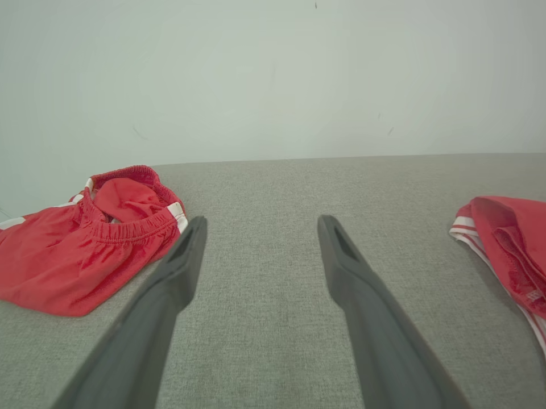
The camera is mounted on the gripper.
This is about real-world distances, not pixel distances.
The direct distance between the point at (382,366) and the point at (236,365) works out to 15.3 centimeters.
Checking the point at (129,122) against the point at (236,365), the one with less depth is the point at (236,365).
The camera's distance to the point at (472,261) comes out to 25.6 centimeters.
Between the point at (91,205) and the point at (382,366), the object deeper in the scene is the point at (91,205).
